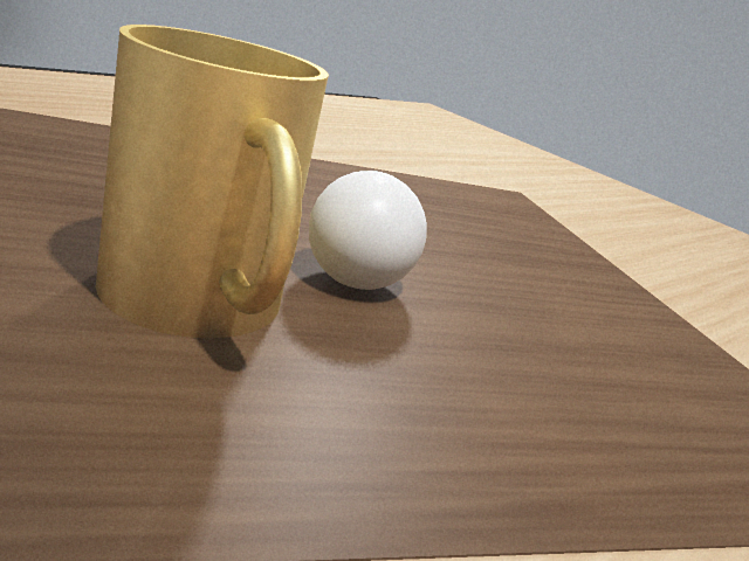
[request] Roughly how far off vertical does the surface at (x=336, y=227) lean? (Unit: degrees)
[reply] 13 degrees.
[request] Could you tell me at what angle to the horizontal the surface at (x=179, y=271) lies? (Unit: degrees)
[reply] 90 degrees.
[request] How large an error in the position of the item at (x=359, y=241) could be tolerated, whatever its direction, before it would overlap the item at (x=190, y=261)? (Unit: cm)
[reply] 1.8 cm.
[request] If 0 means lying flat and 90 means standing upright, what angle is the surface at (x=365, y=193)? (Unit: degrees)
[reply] 37 degrees.
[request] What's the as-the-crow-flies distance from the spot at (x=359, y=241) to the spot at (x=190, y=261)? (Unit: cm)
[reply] 8.4 cm.
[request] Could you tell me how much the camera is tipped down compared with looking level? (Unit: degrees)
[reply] 23 degrees.
